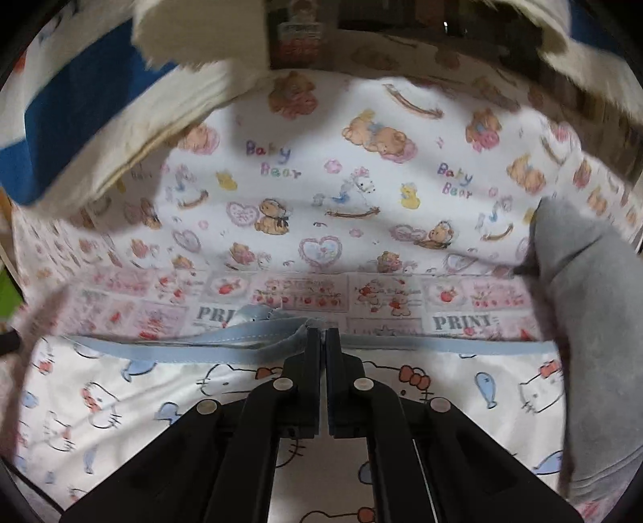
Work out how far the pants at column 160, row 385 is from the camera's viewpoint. around 112 millimetres
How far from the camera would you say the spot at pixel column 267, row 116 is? around 127 millimetres
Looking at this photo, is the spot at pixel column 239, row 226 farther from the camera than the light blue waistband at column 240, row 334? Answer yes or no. yes
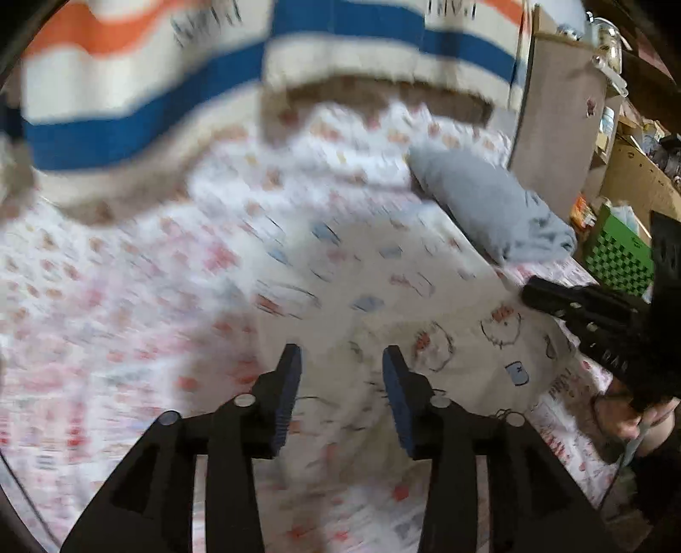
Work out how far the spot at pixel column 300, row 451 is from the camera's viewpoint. around 132 millimetres
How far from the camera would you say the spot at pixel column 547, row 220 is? around 346 millimetres
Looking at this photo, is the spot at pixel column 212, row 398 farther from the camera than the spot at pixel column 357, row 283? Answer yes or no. no
